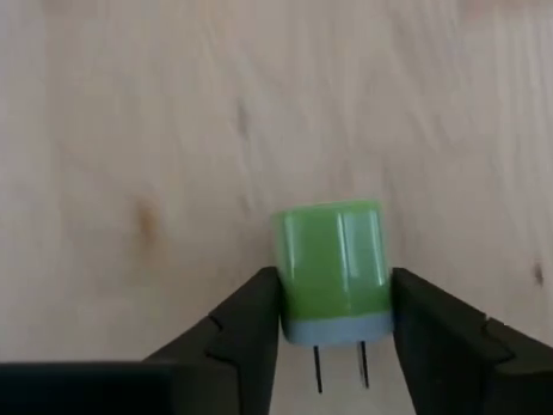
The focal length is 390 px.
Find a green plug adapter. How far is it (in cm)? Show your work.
Pixel: (329, 269)
Opposite edges: (326, 203), (341, 343)
Size in the image = √((341 - 326)² + (343 - 203)²) = 141 px
Real size ≈ 3.6 cm
Depth = focal length · real size / size in the image = 390 · 3.6 / 141 = 10.0 cm
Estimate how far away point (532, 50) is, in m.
0.139
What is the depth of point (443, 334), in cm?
7.2
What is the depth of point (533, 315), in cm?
13.1
